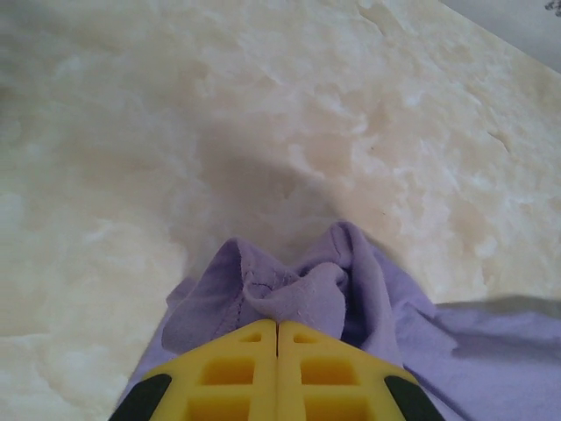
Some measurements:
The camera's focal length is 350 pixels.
Given point 312,28 and point 130,294, return the one closer to the camera.
Answer: point 130,294
quick q: point 24,81 farther from cam than point 353,125?
Answer: No.
How much distance separates the camera from point 139,228 in meters?
Answer: 0.203
Compute the norm of the vector from point 139,228 to point 46,233. Use meters.
Answer: 0.049
Check whether point 46,233 lies at a greater depth than point 72,19.
Answer: No.
how far point 130,294 from point 72,19
Use meters.
Answer: 0.176
